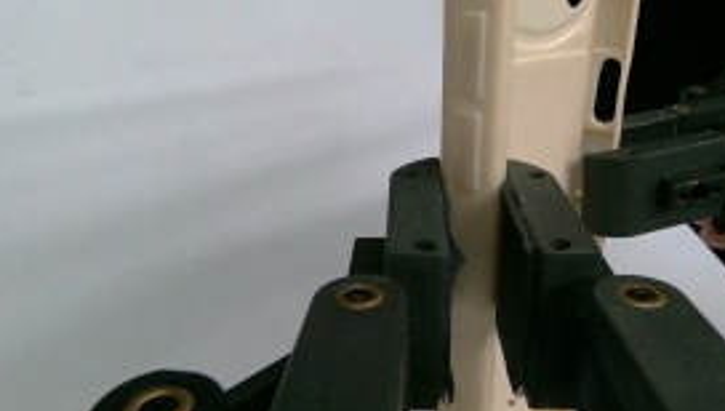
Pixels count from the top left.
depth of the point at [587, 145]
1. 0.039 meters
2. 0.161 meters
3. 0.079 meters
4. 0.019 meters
2. 0.161 meters
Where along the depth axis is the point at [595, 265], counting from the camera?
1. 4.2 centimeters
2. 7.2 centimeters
2. 7.2 centimeters
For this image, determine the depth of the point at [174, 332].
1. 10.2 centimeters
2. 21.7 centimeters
2. 21.7 centimeters
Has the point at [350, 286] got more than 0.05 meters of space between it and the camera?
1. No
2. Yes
2. Yes
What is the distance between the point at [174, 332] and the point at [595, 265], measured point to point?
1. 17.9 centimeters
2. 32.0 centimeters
1. 17.9 centimeters
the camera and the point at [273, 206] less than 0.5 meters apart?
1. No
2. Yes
2. Yes
